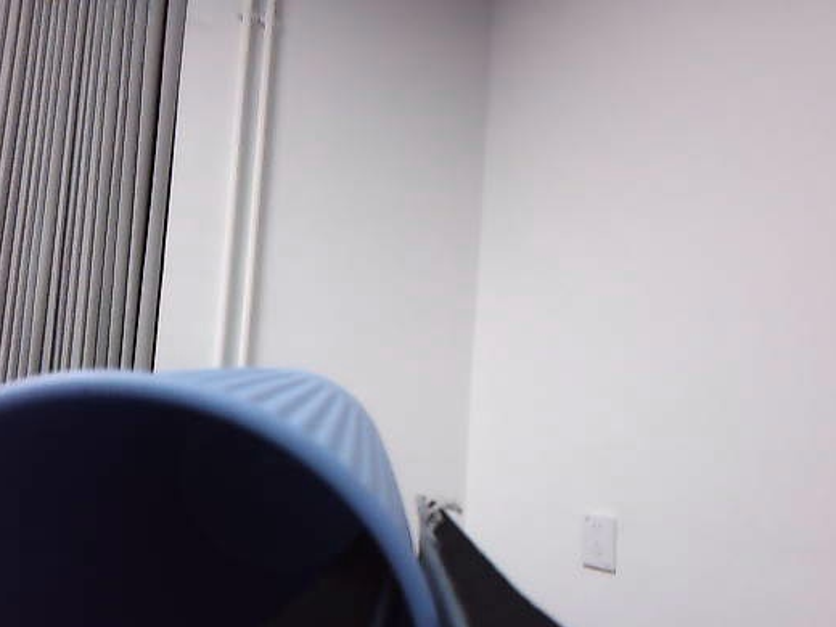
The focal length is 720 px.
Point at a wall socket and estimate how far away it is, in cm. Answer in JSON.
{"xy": [600, 526], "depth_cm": 141.4}
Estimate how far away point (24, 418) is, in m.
0.122
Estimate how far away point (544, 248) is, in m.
1.623
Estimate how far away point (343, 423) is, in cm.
14.5
